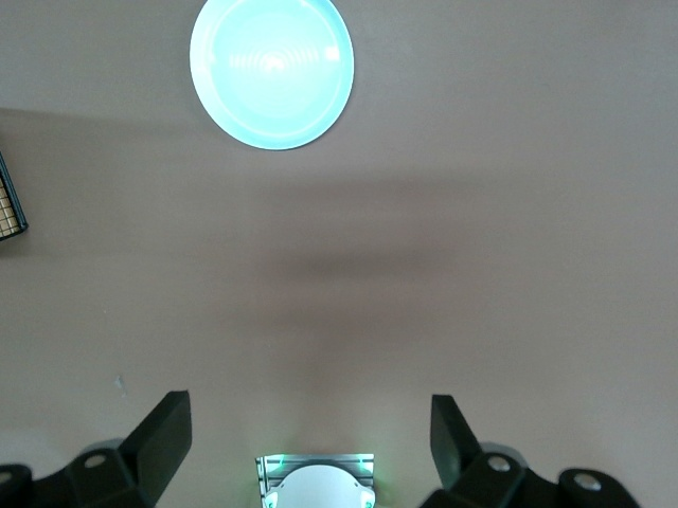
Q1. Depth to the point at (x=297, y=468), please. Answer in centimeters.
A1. About 68.7 cm from the camera.

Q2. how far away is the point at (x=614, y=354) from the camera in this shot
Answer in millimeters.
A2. Looks like 616 mm.

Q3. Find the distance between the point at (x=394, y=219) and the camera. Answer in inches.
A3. I'd estimate 21.4 in.

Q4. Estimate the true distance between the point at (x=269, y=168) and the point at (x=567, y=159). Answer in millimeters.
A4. Approximately 378 mm.

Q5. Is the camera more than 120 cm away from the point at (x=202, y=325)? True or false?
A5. false

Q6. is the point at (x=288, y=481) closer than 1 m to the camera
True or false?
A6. true

